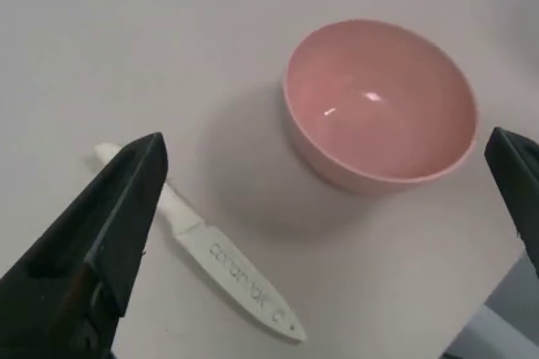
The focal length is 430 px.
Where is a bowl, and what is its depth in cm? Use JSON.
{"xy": [377, 102], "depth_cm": 38.2}
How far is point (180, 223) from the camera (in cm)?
30.4
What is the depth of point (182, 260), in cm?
29.9
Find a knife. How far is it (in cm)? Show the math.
Pixel: (201, 244)
Endpoints: (214, 281), (241, 255)
Apparent span = sqrt((241 - 214)**2 + (281 - 255)**2) = 37 px
Actual span ~ 2.5 cm
Distance = focal length * actual span / apparent span = 430 * 2.5 / 37 = 29.1 cm
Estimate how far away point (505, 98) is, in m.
0.451
